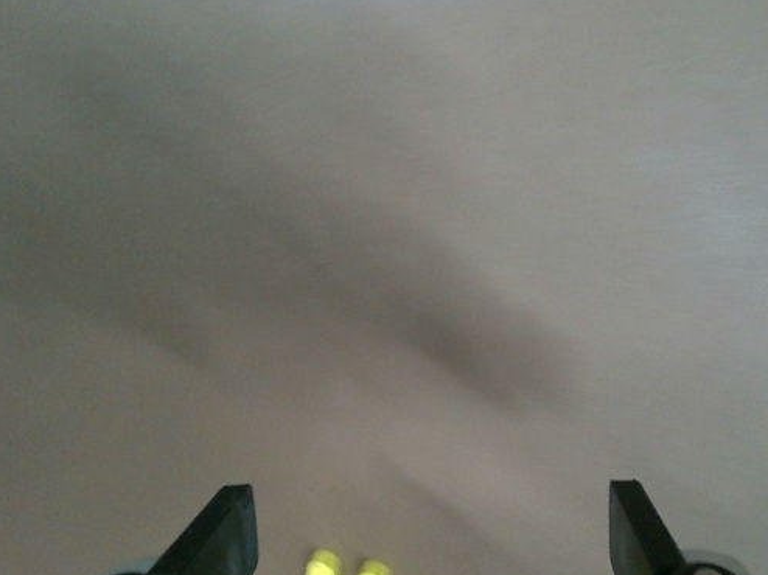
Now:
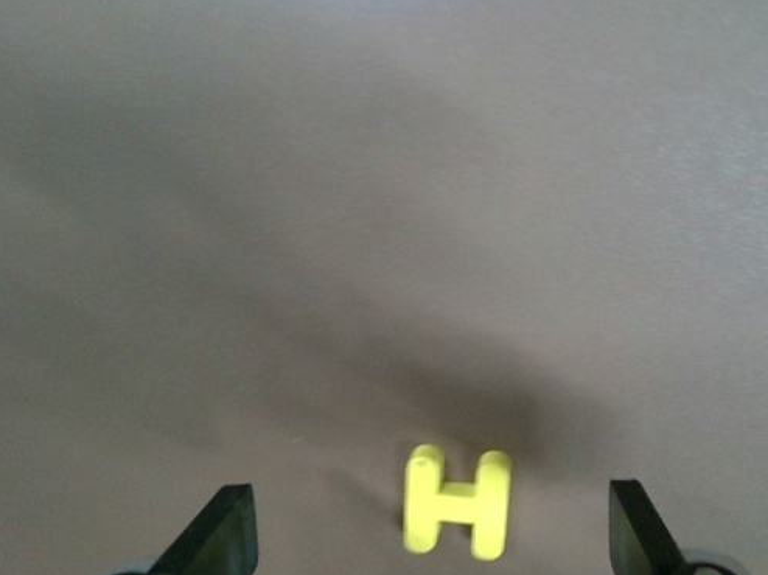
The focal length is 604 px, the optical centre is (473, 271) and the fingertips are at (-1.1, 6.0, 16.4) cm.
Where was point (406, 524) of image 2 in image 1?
out of view
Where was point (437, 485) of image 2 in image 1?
out of view
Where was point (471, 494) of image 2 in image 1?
out of view
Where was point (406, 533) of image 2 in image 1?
out of view
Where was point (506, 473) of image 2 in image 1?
out of view
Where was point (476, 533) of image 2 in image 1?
out of view
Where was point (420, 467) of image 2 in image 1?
[318, 570]
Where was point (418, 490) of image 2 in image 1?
out of view
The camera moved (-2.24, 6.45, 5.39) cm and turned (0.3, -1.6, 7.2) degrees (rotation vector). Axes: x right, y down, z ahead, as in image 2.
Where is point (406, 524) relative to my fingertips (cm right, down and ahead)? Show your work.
In image 1: out of view, so can't triangulate
Estimated depth ≈ 17.7 cm
Right of the camera = (x − centre x) × depth / focal length = (406 − 473) × 17.7 / 604 = -2.0 cm
Down from the camera = (y − centre y) × depth / focal length = (524 − 271) × 17.7 / 604 = 7.4 cm
Offset = (right, down, depth) − fingertips = (-2.0, 7.4, 17.7) − (-1.1, 6.0, 16.4) = (-0.9, 1.4, 1.3) cm
If I closed now, would that point be between the fingertips? maybe
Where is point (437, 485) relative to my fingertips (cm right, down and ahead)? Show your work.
In image 1: out of view, so can't triangulate
Estimated depth ≈ 17.5 cm
Right of the camera = (x − centre x) × depth / focal length = (437 − 473) × 17.5 / 604 = -1.0 cm
Down from the camera = (y − centre y) × depth / focal length = (485 − 271) × 17.5 / 604 = 6.2 cm
Offset = (right, down, depth) − fingertips = (-1.0, 6.2, 17.5) − (-1.1, 6.0, 16.4) = (0.1, 0.2, 1.1) cm
If I closed now, would that point be between the fingertips? maybe
